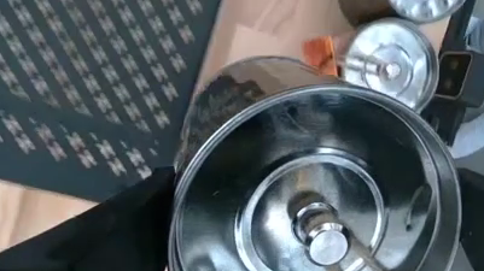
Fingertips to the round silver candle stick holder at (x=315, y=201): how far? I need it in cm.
1.1 centimeters.
